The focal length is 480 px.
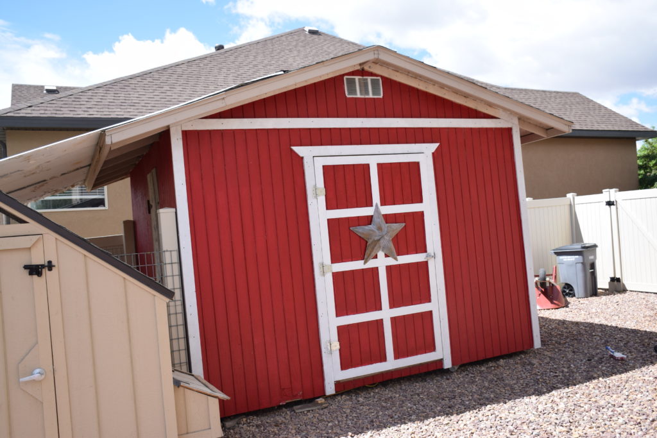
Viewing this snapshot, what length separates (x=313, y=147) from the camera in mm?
4809

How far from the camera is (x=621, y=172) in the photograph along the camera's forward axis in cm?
1599

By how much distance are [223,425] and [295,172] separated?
242 cm

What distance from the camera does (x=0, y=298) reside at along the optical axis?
289 centimetres

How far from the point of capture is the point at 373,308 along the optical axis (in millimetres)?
4980

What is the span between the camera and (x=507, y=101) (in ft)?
18.1

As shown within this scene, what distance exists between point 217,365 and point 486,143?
385 cm

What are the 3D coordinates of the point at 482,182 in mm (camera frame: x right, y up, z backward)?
(1797, 426, -5609)

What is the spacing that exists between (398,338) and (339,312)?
2.44ft

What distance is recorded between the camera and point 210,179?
14.6 ft

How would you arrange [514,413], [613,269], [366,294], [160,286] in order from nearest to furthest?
[160,286], [514,413], [366,294], [613,269]

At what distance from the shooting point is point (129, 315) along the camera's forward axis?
3.19m

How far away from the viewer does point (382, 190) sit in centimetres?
506

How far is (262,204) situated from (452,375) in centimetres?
276

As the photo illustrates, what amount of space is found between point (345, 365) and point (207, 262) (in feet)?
5.66

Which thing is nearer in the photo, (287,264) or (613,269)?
(287,264)

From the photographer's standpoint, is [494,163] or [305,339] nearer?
[305,339]

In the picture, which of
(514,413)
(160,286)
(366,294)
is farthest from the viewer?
(366,294)

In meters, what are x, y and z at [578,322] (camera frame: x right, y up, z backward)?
(3.73, -1.54, -7.20)

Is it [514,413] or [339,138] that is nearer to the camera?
[514,413]

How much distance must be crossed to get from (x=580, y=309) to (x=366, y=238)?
17.1 feet

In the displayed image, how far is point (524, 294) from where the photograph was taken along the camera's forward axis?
5.79 m

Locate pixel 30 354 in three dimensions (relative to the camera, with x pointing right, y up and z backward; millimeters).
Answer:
(-1819, -826, -2939)
